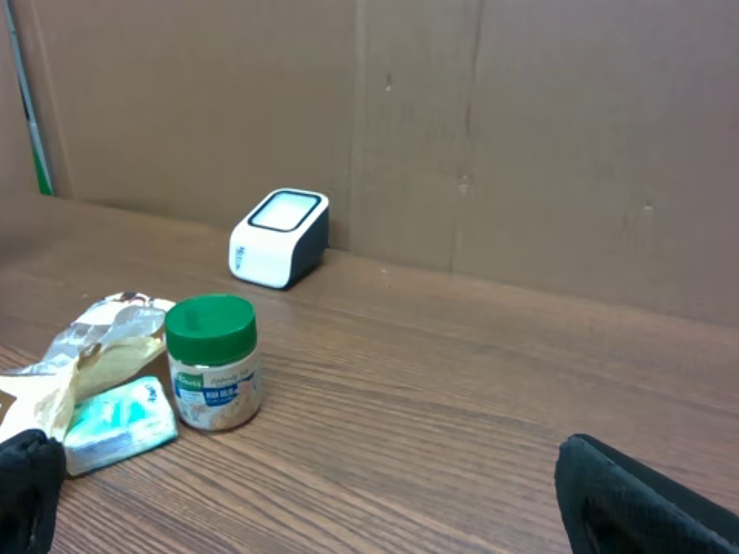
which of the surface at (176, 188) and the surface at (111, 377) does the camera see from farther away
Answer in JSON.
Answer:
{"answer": "surface at (176, 188)"}
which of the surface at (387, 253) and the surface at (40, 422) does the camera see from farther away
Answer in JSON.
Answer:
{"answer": "surface at (387, 253)"}
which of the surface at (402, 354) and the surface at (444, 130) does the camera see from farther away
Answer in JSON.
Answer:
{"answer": "surface at (444, 130)"}
